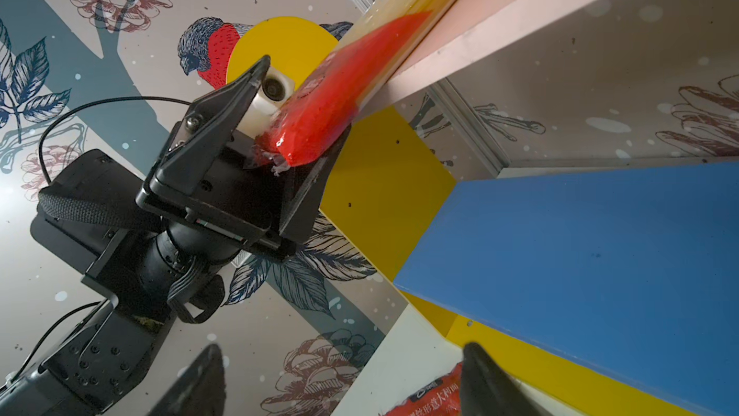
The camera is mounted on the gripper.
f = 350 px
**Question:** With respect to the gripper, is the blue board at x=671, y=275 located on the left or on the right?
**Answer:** From what I can see, right.

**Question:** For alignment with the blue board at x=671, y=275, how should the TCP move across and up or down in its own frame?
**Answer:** You'd move 25.6 cm to the right and 11.1 cm down.

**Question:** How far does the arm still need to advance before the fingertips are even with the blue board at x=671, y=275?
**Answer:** The blue board at x=671, y=275: 14.8 cm.

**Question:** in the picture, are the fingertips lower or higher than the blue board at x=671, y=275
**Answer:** In the picture, the fingertips appear lower than the blue board at x=671, y=275.

